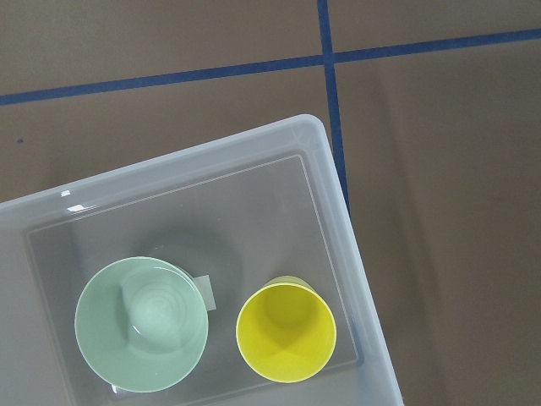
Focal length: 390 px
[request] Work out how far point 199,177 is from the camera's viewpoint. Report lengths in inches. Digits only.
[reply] 15.2
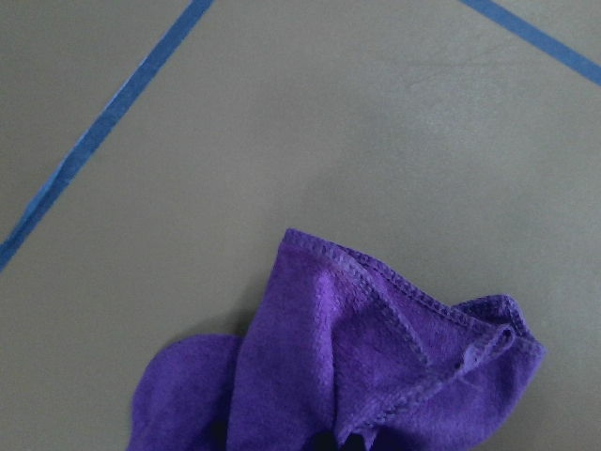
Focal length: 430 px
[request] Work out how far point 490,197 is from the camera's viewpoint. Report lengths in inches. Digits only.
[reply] 8.7
